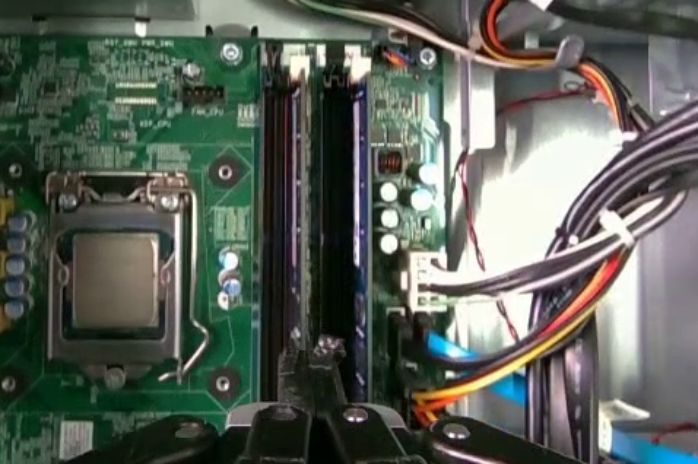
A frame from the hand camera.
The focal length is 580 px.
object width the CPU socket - 47 mm.
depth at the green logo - Not found.
